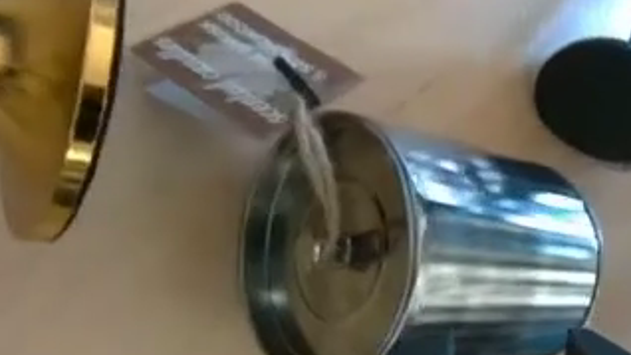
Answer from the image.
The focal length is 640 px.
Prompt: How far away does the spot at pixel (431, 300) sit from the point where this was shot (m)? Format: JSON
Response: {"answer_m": 0.153}

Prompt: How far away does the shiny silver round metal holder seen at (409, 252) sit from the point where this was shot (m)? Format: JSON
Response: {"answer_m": 0.151}

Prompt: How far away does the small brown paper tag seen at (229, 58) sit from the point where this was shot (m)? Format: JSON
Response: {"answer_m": 0.206}

